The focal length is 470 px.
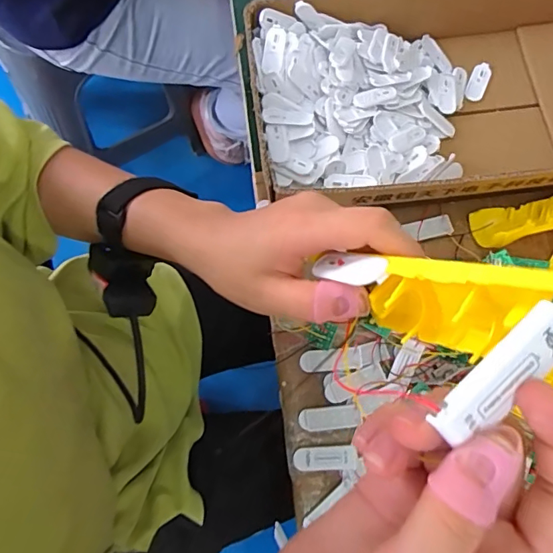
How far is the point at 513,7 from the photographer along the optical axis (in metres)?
0.518

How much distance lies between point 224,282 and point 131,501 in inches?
14.22

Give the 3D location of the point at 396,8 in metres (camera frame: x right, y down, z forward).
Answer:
(0.126, -0.281, 0.494)

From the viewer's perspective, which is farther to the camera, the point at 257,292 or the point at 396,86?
the point at 396,86

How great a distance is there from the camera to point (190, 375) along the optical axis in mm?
606

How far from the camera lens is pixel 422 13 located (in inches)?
19.86

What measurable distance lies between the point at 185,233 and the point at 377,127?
0.278 meters

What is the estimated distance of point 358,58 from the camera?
495 mm

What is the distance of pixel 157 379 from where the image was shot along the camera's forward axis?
57.2 cm

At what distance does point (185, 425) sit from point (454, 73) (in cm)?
52.4

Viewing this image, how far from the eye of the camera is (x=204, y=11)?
0.721 m

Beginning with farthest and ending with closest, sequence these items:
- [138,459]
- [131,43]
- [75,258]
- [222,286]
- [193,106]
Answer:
[193,106] > [131,43] > [75,258] > [138,459] > [222,286]

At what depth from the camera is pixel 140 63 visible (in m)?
0.764

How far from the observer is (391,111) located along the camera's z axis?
48.7cm

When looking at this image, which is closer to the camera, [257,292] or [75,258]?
[257,292]

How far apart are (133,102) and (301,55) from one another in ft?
3.509

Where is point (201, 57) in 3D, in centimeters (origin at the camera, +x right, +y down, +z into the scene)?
(-12.0, -35.2, 75.9)

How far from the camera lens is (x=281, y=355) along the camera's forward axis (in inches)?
18.09

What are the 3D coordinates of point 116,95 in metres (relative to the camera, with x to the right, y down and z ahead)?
(-0.473, -0.536, 1.395)

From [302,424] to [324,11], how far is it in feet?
1.368

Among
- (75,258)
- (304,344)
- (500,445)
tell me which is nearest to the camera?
(500,445)

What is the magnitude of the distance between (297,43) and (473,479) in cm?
44.4

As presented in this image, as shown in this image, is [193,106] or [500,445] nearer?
[500,445]
